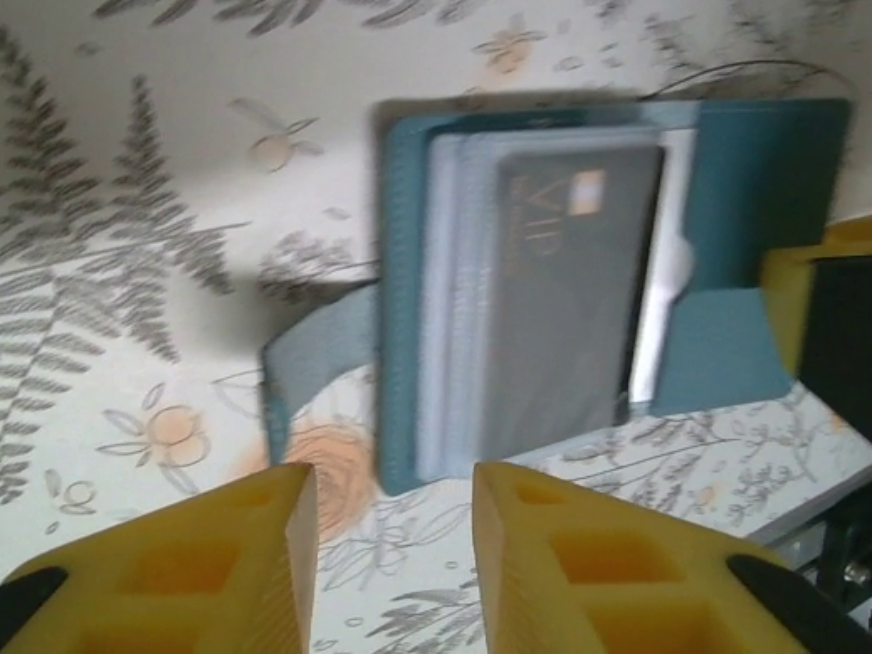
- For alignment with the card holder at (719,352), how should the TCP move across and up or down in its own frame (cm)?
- right 10.4 cm; down 4.7 cm
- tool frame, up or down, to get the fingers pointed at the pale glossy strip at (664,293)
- down
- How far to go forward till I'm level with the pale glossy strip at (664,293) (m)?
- 0.098 m
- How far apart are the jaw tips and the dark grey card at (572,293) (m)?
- 0.098 m
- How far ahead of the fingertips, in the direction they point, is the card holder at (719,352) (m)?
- 0.103 m
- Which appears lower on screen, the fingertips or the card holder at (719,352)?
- the fingertips
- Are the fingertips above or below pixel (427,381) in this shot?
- below
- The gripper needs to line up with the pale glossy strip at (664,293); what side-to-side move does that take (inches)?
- right 3.2 in
